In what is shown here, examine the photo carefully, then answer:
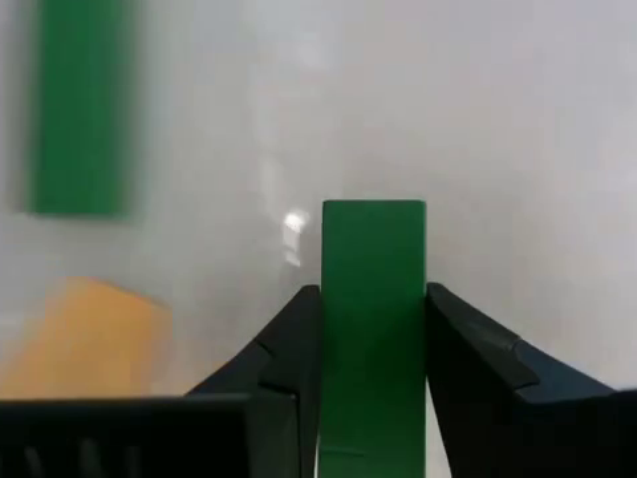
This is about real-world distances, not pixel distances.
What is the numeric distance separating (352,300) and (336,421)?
0.025 meters

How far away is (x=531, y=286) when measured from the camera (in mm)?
129

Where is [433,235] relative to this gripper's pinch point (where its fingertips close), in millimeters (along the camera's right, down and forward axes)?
(19, -19, 24)

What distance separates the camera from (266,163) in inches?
5.44

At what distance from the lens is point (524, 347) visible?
0.237 feet

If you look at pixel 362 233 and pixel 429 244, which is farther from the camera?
pixel 429 244

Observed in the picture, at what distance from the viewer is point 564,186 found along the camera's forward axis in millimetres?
129

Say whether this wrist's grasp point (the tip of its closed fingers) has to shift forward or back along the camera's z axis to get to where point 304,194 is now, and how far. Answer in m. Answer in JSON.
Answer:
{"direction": "forward", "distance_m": 0.028}

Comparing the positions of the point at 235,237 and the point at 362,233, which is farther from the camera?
the point at 235,237

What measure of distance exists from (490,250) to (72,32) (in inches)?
5.98

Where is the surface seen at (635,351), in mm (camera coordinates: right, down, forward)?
(96, 34, 126)

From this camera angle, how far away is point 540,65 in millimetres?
130

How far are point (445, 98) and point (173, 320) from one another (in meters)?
0.111

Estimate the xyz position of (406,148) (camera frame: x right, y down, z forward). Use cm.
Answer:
(2.8, -2.8, 13.4)

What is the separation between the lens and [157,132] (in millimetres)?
142

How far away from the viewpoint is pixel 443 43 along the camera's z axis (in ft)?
0.438

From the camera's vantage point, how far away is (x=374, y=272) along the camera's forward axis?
94 mm

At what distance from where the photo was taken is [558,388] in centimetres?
5.9

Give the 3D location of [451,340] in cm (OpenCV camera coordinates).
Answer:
(2.5, 1.9, 8.0)

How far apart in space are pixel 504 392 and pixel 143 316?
0.115 metres

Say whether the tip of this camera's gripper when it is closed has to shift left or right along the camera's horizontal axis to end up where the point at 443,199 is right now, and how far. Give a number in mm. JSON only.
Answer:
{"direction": "right", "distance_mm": 23}

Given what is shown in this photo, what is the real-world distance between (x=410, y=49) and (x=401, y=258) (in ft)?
0.251

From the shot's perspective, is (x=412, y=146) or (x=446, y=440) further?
(x=412, y=146)

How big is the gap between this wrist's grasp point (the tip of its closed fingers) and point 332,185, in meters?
0.045

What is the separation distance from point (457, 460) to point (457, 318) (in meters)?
0.026
